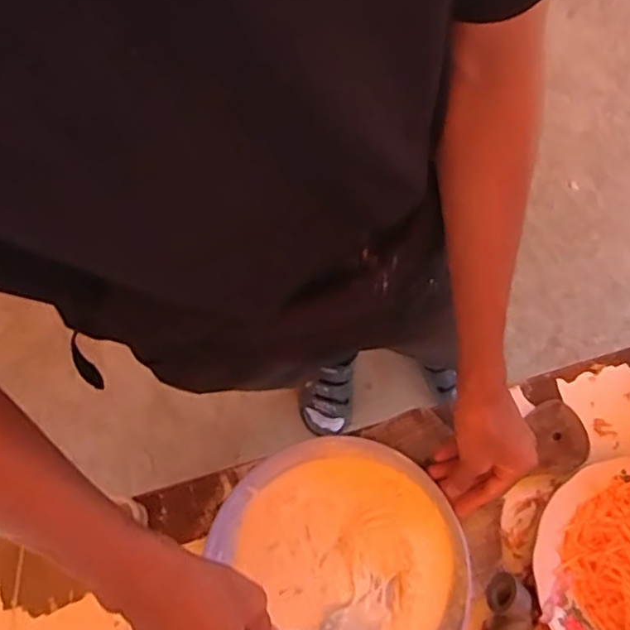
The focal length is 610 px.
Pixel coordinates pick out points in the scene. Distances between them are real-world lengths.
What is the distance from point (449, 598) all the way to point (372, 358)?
81.8 centimetres

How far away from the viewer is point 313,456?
587mm

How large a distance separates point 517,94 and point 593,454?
0.393 metres

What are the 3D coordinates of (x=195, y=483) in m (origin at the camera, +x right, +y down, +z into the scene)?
(-0.110, 0.157, 0.624)

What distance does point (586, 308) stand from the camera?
1314 mm

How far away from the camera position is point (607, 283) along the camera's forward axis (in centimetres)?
131.8

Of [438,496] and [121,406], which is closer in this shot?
[438,496]

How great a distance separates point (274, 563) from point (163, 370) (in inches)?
7.74

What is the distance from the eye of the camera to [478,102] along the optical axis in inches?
13.20

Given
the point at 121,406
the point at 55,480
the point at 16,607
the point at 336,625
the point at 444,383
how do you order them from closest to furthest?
1. the point at 55,480
2. the point at 336,625
3. the point at 16,607
4. the point at 444,383
5. the point at 121,406

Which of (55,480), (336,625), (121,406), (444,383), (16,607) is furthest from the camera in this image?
(121,406)

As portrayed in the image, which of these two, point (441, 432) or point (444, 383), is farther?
point (444, 383)

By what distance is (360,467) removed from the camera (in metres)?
0.582

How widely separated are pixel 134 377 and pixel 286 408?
0.337m

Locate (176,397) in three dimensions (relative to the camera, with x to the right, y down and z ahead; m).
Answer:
(-0.291, 0.172, 1.390)

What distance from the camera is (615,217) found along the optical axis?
1.334 meters

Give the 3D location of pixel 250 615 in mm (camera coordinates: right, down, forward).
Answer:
(-42, 203, 455)

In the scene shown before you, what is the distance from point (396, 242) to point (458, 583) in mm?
311

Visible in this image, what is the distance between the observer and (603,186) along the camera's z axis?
134.7 cm

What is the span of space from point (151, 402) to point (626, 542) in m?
1.050

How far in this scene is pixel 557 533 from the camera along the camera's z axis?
1.831ft

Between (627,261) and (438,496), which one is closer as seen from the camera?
(438,496)

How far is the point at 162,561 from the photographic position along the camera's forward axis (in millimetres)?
420
